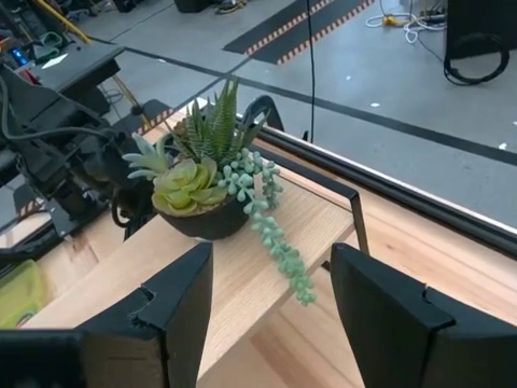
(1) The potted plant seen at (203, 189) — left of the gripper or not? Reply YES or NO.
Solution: YES
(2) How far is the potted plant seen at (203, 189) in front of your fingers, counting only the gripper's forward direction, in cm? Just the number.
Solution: 21
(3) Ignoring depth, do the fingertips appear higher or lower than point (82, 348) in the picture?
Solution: higher
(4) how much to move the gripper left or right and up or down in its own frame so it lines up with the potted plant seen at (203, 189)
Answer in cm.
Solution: left: 5 / down: 5
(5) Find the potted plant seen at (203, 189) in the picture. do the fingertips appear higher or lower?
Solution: lower
